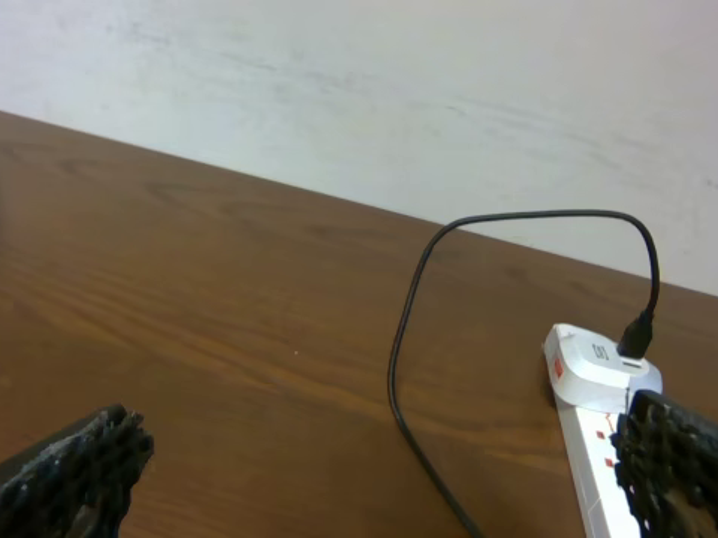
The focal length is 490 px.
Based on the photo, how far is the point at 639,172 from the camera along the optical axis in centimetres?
51.4

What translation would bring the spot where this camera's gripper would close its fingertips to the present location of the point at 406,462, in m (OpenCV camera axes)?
(0.027, 0.084, 0.201)

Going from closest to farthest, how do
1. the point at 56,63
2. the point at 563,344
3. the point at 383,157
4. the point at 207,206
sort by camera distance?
1. the point at 563,344
2. the point at 207,206
3. the point at 383,157
4. the point at 56,63

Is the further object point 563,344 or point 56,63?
point 56,63

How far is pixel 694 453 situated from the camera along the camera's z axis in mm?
70

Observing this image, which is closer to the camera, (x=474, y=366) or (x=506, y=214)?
(x=474, y=366)

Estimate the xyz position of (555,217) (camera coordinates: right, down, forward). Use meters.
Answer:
(0.228, -0.060, 0.557)

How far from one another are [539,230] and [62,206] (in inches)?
20.37

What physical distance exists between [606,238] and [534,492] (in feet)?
1.200

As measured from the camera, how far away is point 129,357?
32.9 centimetres

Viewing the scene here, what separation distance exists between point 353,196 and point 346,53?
0.165 meters

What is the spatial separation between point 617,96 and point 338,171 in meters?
0.312

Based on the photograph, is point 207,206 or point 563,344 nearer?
point 563,344

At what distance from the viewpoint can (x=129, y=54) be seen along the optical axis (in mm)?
585

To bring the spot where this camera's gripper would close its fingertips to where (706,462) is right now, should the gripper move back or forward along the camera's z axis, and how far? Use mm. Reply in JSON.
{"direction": "back", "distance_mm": 28}

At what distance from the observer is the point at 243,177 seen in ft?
2.034

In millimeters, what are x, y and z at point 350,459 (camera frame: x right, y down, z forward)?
(-5, 114, 291)

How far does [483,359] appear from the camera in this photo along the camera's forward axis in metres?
0.392

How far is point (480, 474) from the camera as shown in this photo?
29.9 cm

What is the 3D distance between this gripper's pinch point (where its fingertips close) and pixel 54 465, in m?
0.052

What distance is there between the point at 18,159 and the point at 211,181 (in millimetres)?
214

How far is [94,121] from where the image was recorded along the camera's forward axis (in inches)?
25.12

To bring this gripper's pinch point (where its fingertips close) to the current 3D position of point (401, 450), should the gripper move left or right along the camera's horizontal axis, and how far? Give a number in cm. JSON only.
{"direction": "right", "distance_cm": 2.5}

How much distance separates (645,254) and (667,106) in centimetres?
16.9

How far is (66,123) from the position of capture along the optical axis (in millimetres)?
649

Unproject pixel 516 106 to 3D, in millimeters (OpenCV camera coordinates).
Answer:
(168, -173, 512)

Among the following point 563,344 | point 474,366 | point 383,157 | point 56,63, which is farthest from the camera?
point 56,63
